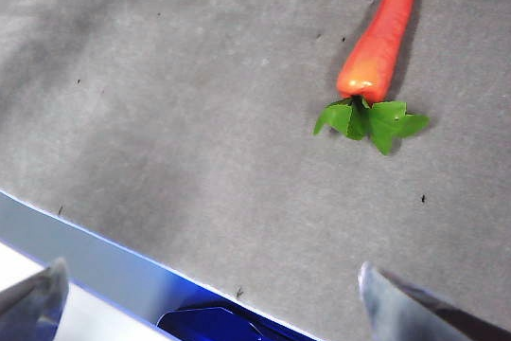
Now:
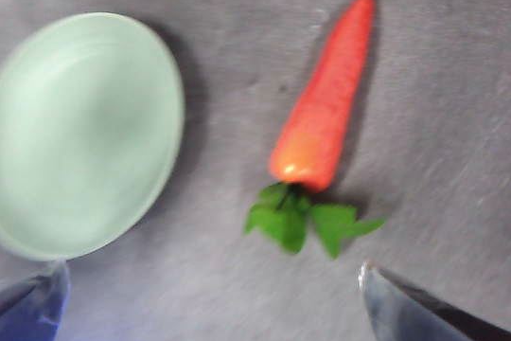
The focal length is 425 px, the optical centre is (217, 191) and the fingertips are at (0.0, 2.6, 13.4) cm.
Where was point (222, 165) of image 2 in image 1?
[292, 96]
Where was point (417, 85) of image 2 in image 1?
[451, 34]
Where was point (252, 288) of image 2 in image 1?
[315, 184]
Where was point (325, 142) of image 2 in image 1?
[381, 63]
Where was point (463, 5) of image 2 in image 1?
out of view
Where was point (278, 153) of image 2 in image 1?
[343, 76]
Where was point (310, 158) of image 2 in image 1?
[369, 75]
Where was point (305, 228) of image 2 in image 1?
[362, 130]
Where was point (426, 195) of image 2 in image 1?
[459, 110]
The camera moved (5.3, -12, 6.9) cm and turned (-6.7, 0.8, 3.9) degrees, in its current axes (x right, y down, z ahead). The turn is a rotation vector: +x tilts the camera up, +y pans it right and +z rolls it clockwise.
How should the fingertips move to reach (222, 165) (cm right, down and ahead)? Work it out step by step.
Same point in image 1: (292, 96)
Lens distortion: small
Corrected for the turn = (292, 96) rotated by (6.7, -0.8, -3.9) degrees = (280, 38)
Shift in y = 38 - 165 = -127 px
Pixels from centre = 38 - 191 = -153 px
Depth = (focal length * move down - pixels from centre * move ahead) / shift = (425 * (-12) - (-153) * 6.9) / (-127) = (-5100 - (-1055.7)) / (-127) = -4044.3 / (-127) = 31.8 cm
Right of the camera = (x - centre x) * depth / focal length = (222 - 217) * 31.8 / 425 = 0.4 cm
Down from the camera = (y - centre y) * depth / focal length = (165 - 191) * 31.8 / 425 = -1.9 cm
From the fingertips = (right, down, depth) - fingertips = (0.4, -1.9, 31.8) - (0.0, 2.6, 13.4) = (0.4, -4.5, 18.4) cm
Between the fingers? no
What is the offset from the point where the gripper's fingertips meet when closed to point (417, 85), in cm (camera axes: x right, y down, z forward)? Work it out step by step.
Same point in image 1: (451, 34)
Lens distortion: small
Corrected for the turn = (451, 34) rotated by (6.7, -0.8, -3.9) degrees = (442, -40)
Shift in y = -40 - 85 = -125 px
Pixels from centre = -40 - 191 = -231 px
Depth = (focal length * move down - pixels from centre * move ahead) / shift = (425 * (-12) - (-231) * 6.9) / (-125) = (-5100 - (-1593.9)) / (-125) = -3506.1 / (-125) = 28.0 cm
Right of the camera = (x - centre x) * depth / focal length = (417 - 217) * 28.0 / 425 = 13.2 cm
Down from the camera = (y - centre y) * depth / focal length = (85 - 191) * 28.0 / 425 = -7.0 cm
From the fingertips = (right, down, depth) - fingertips = (13.2, -7.0, 28.0) - (0.0, 2.6, 13.4) = (13.2, -9.6, 14.6) cm
Between the fingers? no
